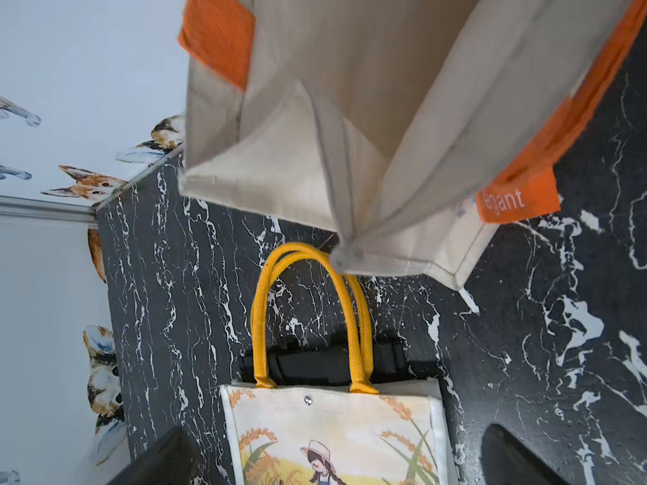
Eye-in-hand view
When the orange strap seen at <218, 28> is dragged toward the photo's centre, which side of it trails, left or right? left
Scanning the photo from its left edge to its right, does the centre come after or before the orange strap seen at <218, 28>? after
